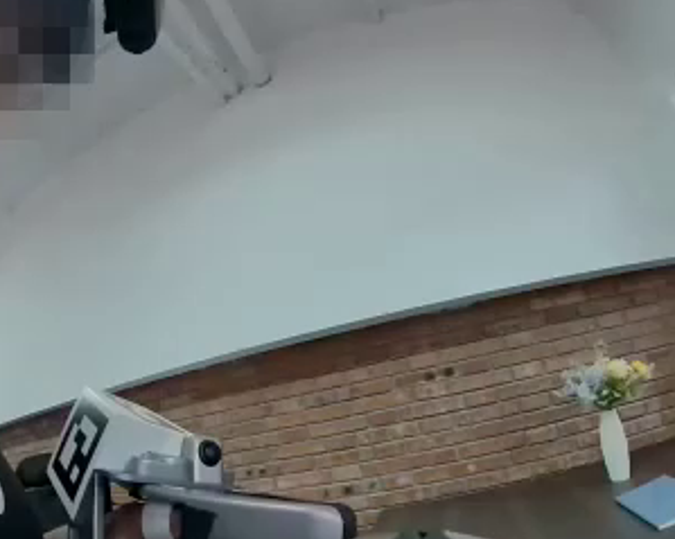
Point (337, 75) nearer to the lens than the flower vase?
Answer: No
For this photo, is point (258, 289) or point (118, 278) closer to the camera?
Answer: Point (258, 289)
